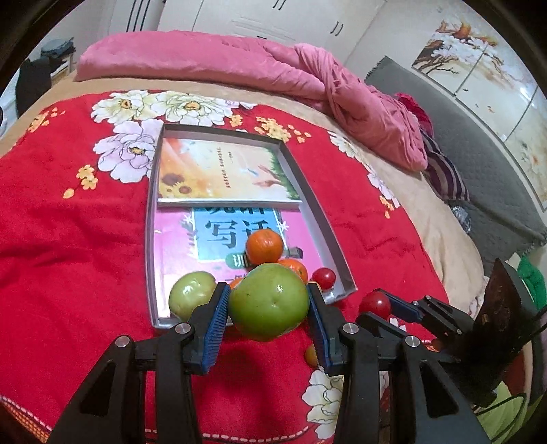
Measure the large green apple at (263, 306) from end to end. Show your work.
True span ≈ 4.0 cm
Edges: (236, 328), (300, 278)
Apparent span = √((300 - 236)² + (328 - 278)²) = 81 px
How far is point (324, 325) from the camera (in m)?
0.08
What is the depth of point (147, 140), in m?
0.28
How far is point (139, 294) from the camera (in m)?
0.17
